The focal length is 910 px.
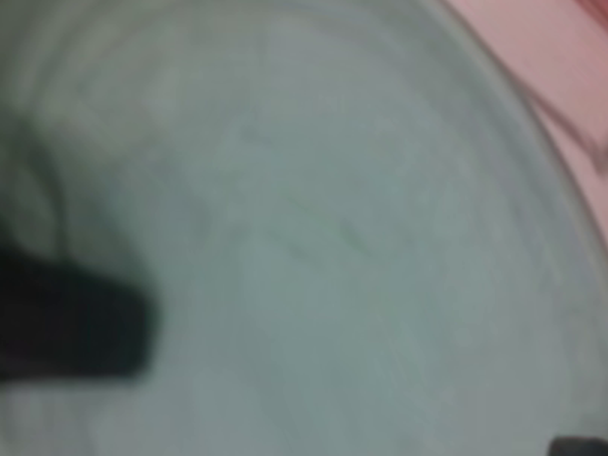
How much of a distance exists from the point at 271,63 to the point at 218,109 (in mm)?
15

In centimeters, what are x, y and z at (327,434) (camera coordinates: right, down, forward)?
(0.4, 3.7, 16.1)

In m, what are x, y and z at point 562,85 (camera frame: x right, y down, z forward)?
(0.110, -0.061, 0.402)

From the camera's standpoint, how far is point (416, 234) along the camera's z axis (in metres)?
0.149

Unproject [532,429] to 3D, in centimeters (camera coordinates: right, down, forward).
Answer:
(3.3, 3.0, 13.5)

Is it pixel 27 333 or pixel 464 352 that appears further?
pixel 27 333

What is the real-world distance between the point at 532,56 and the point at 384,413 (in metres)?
0.297

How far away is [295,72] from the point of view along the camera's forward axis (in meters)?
0.156

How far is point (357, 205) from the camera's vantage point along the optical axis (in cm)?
15.5

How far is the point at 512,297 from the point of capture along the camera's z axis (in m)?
0.139

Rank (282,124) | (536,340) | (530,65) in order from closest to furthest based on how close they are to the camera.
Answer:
1. (536,340)
2. (282,124)
3. (530,65)

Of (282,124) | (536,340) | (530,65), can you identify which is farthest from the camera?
(530,65)

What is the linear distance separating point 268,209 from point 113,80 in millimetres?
43

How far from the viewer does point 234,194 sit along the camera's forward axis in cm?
16.9

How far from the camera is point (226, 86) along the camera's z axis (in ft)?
0.543

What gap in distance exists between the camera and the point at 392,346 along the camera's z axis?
0.153 meters

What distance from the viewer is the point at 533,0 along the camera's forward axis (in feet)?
1.395

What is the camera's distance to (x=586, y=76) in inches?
15.58

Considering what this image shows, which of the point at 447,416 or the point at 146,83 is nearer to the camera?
the point at 447,416

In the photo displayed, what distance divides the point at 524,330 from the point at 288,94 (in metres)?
0.056

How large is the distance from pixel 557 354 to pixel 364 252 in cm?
3.7

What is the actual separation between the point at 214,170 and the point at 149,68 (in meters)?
0.023
